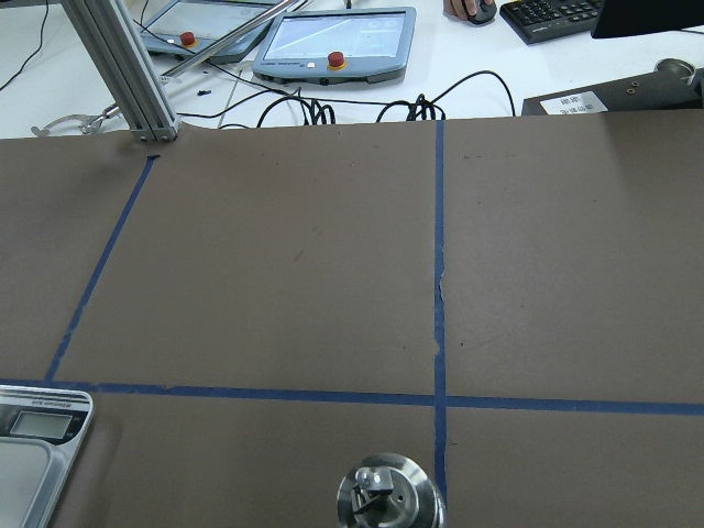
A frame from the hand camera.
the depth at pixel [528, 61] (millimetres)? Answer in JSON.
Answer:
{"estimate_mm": 926}
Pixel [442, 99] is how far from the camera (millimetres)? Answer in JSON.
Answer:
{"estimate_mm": 888}
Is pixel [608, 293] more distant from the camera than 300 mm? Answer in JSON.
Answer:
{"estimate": true}
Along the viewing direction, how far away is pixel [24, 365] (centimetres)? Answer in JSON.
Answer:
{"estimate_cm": 53.2}
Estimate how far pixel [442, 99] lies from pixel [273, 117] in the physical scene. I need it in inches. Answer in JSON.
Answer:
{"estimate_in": 11.8}
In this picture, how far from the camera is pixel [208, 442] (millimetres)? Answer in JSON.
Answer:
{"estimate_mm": 458}
